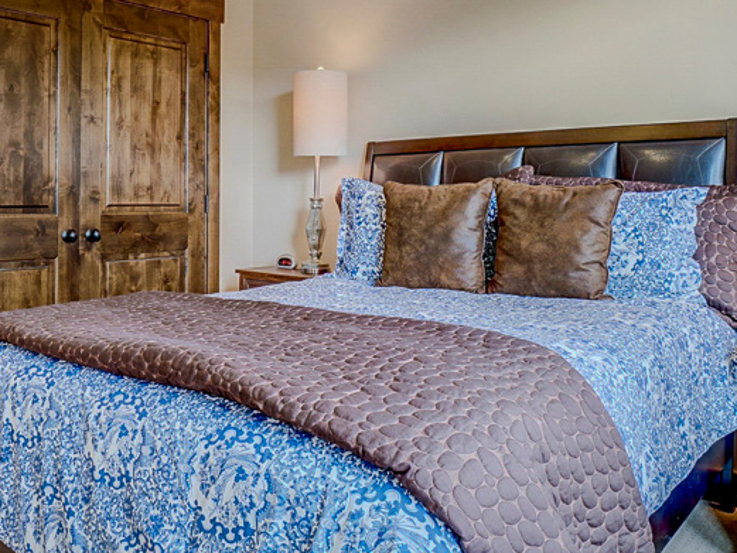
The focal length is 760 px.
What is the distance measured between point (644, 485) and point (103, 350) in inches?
46.5

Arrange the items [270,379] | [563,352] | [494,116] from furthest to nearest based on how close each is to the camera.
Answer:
[494,116]
[563,352]
[270,379]

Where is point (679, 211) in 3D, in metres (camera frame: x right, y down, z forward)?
(1.01, -0.23, 2.56)

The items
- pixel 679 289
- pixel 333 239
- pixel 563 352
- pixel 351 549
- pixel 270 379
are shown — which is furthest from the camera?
pixel 333 239

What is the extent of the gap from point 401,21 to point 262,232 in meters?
1.48

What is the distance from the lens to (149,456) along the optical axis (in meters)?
1.40

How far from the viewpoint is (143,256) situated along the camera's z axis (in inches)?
153

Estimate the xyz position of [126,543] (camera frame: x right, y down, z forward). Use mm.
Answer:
(-449, 482, 1430)

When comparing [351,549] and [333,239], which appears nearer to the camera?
[351,549]

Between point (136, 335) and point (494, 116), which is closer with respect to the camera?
point (136, 335)

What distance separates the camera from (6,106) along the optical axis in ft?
10.4

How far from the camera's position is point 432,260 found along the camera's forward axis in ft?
9.07

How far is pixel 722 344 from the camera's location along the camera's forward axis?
2.39 m

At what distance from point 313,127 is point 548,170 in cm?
120

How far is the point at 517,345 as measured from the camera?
160 centimetres

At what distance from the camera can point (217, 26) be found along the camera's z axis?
417cm

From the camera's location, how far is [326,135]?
12.2ft

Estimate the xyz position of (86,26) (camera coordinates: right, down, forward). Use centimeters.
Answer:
(-137, -122, 347)

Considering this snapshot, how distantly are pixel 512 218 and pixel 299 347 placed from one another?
4.24ft

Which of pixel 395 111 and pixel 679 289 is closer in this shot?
pixel 679 289

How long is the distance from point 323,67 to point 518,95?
1212mm

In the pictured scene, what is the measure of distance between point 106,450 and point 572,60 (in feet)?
8.43

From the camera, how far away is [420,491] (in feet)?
3.57
